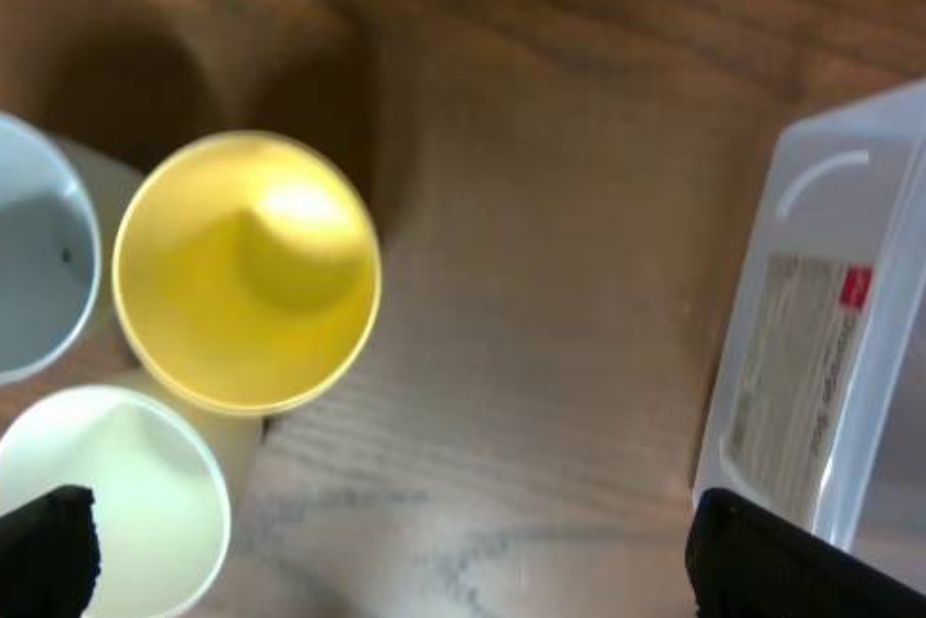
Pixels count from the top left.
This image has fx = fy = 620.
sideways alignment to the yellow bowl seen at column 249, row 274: Left: 54 millimetres
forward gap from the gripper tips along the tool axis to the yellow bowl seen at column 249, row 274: 162 millimetres
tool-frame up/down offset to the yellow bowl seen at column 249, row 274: Down: 27 millimetres
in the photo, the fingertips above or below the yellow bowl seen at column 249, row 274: Below
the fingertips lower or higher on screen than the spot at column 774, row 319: Lower
